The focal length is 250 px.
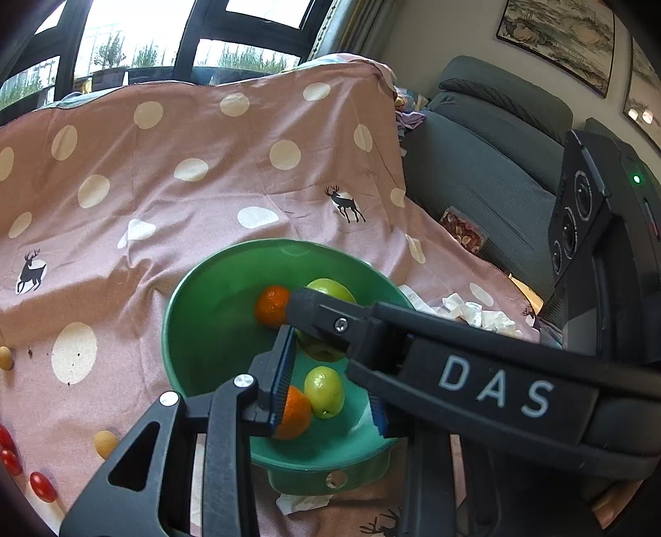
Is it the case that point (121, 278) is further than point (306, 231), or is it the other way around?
point (306, 231)

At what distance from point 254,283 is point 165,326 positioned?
0.120 meters

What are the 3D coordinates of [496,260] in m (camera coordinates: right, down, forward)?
(0.410, -0.026, 0.535)

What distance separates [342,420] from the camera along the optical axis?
192 millimetres

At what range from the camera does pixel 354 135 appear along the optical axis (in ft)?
1.712

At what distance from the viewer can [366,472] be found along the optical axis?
0.108 m

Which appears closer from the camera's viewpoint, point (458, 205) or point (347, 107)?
point (347, 107)

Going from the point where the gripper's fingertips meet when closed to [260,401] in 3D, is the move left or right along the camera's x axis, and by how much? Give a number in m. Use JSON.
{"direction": "left", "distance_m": 0.023}

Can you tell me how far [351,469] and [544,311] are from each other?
2.109 ft

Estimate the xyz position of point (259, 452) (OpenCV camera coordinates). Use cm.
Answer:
(-5.5, 13.8, 15.1)

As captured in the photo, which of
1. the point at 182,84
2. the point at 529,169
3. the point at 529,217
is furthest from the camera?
the point at 529,169

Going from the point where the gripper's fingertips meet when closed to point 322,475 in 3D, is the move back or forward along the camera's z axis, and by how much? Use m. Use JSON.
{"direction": "back", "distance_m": 0.030}

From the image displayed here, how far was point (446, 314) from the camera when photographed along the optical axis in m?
0.369

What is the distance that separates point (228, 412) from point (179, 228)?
0.330m

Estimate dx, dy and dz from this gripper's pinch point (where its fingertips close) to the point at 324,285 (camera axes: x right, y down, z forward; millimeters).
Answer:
(-3, -27, 2)

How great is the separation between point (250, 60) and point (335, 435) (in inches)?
58.55

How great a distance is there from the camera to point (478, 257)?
531mm

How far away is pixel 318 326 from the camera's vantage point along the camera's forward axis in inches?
3.79

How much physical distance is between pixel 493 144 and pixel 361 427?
86.5 centimetres

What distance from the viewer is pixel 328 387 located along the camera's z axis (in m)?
0.188

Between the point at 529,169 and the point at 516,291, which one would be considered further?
the point at 529,169

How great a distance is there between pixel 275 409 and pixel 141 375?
6.79 inches

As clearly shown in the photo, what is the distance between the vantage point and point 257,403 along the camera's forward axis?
0.236ft

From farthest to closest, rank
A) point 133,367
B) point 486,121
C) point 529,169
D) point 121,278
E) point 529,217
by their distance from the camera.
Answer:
point 486,121
point 529,169
point 529,217
point 121,278
point 133,367

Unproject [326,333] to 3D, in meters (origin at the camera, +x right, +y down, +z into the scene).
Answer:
(-0.002, 0.024, 0.094)

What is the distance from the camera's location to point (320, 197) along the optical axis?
1.646 feet

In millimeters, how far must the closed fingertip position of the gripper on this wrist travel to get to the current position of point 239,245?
135
